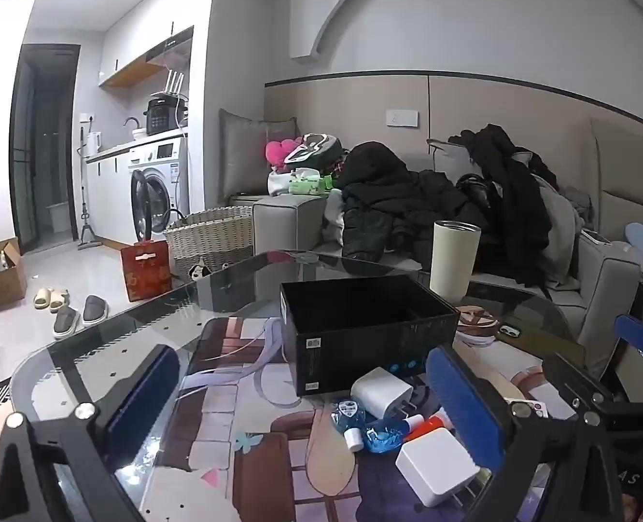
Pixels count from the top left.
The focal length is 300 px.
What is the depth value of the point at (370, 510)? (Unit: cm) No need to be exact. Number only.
15
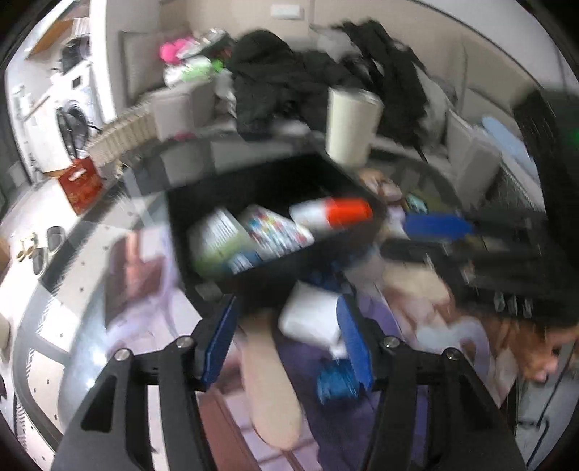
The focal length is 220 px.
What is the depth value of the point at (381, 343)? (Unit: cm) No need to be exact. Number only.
7
